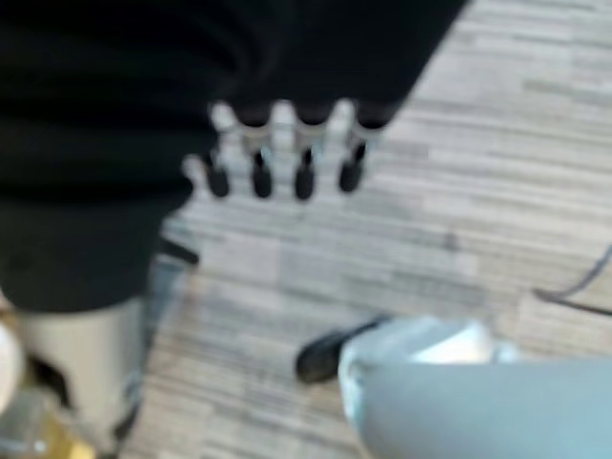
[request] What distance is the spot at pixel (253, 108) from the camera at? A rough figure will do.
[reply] 4in
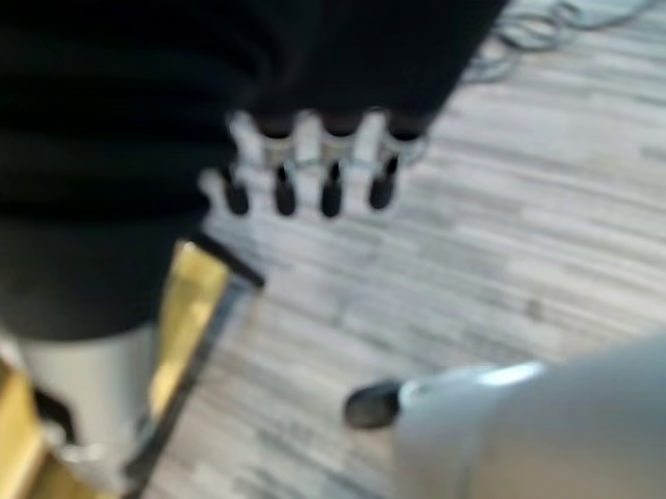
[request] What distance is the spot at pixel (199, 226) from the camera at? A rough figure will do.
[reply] 3in
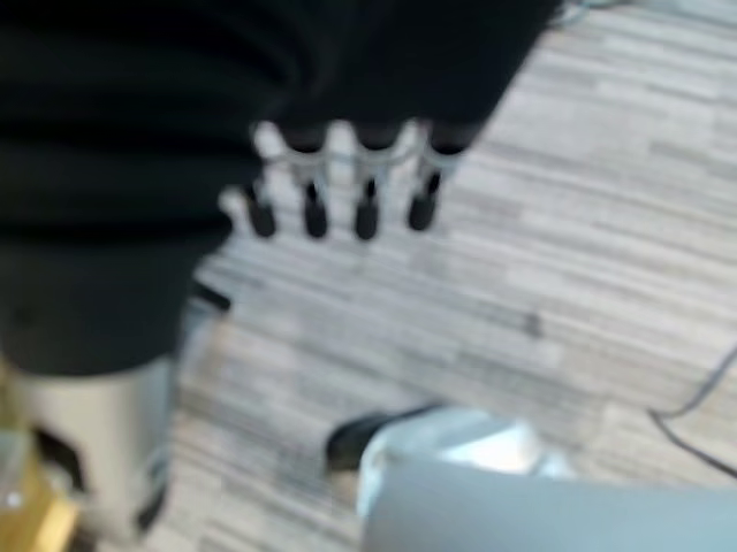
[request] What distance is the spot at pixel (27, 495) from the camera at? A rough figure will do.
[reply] 18in
